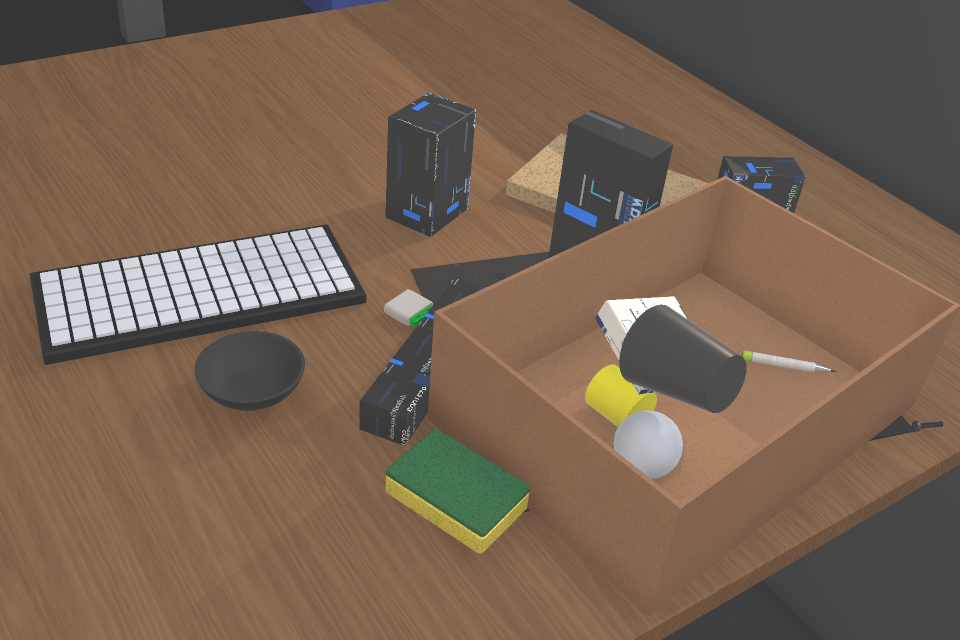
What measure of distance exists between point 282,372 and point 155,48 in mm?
718

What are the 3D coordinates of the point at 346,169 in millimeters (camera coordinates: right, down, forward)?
(-159, -179, 1225)

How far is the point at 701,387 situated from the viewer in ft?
2.560

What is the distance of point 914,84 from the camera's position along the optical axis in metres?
1.210

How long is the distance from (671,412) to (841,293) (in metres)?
0.209

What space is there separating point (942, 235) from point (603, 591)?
700mm

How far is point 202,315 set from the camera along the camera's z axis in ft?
3.171

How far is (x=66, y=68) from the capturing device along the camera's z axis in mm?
1369

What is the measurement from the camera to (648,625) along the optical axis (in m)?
0.757

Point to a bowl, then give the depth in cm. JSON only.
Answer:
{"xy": [250, 370], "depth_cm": 93.1}

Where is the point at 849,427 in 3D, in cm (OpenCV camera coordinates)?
(30.9, 9.0, 86.2)

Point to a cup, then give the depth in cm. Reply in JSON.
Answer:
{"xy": [681, 361], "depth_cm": 79.1}

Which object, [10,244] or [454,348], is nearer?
[454,348]

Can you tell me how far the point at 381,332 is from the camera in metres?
0.994

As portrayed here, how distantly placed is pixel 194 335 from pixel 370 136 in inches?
16.85

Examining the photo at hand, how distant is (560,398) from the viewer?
0.935 meters

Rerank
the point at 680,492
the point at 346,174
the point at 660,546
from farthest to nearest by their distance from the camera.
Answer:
the point at 346,174 > the point at 680,492 > the point at 660,546

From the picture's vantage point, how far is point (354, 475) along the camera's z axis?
848 millimetres

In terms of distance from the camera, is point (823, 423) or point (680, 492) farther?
point (680, 492)
